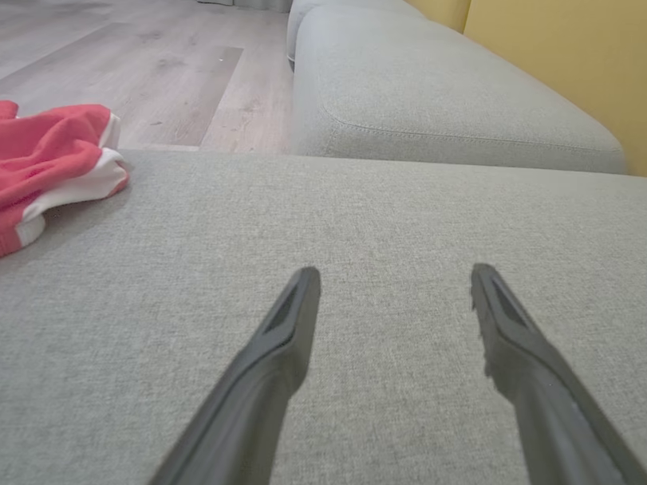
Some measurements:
Query: Would you say the spot at pixel (361, 25) is behind the spot at pixel (5, 337), depth-wise, from the camera's view?
Result: Yep.
Query: What's the z-distance of the spot at pixel (643, 70) from the camera?
Result: 24.1 inches.
Query: Between the spot at pixel (84, 197) and the spot at pixel (260, 448), which is at greater depth?
Result: The spot at pixel (84, 197).
Query: What is the depth value of the spot at pixel (581, 114)?
Result: 25.7 inches.
Query: Need depth of the spot at pixel (254, 54) from the camera.
Result: 83.3 inches.
Query: How much distance lies between the spot at pixel (5, 337) and the spot at pixel (260, 448), point to point?
Result: 6.8 inches.
